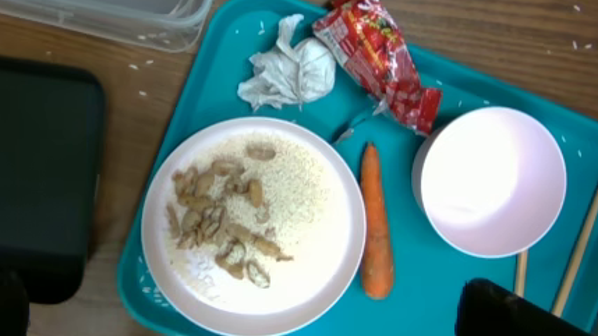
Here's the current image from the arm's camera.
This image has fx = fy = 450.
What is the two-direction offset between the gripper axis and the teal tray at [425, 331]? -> The gripper should go 16.5 cm right and 26.6 cm down.
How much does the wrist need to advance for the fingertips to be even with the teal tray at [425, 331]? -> About 21.9 cm, forward only.
